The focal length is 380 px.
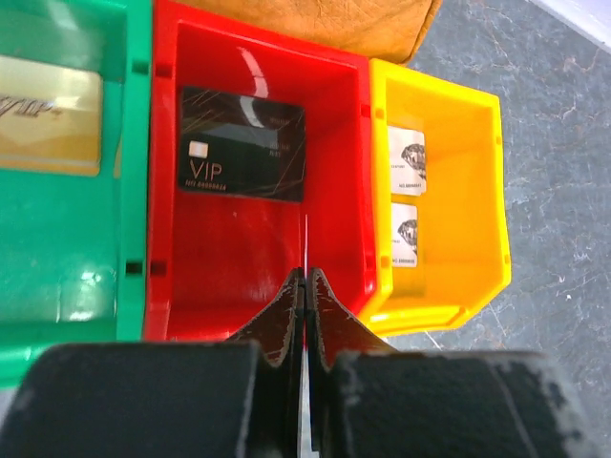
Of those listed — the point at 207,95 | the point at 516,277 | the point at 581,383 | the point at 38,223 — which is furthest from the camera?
the point at 581,383

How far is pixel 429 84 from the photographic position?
0.245 metres

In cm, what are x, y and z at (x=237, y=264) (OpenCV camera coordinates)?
(-5.0, 2.3, 25.1)

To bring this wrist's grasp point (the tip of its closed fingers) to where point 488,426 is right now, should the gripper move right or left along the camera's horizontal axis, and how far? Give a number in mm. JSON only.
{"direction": "right", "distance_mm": 16}

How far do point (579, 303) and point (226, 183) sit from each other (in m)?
0.446

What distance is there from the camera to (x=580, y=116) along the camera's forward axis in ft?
1.574

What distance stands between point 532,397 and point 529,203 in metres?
0.446

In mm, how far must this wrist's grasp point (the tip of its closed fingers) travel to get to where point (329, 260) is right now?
90

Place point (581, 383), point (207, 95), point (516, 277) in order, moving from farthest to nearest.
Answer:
point (581, 383) > point (516, 277) > point (207, 95)

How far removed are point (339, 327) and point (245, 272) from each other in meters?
0.173

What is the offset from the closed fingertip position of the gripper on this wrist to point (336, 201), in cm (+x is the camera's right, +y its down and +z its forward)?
(1.8, -3.7, 8.4)

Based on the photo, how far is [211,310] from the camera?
237mm

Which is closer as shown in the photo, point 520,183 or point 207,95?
point 207,95

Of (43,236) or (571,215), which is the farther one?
(571,215)

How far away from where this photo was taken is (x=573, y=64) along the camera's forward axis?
481 mm

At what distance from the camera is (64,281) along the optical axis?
0.686ft

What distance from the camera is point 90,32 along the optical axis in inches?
7.02

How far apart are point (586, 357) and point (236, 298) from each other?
0.440m

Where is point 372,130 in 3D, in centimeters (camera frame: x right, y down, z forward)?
(3.6, -5.9, 22.0)

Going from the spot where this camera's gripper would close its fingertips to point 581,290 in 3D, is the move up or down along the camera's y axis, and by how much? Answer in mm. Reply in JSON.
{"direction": "down", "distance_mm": 54}

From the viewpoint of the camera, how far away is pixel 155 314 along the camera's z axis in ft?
0.530

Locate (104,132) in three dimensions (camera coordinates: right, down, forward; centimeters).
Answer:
(-12.3, -5.8, 22.1)

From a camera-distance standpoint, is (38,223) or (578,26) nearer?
(38,223)

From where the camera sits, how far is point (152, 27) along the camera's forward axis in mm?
168

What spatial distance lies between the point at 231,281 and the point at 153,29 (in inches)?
5.92

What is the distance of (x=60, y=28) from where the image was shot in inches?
6.88

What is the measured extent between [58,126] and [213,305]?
137 mm
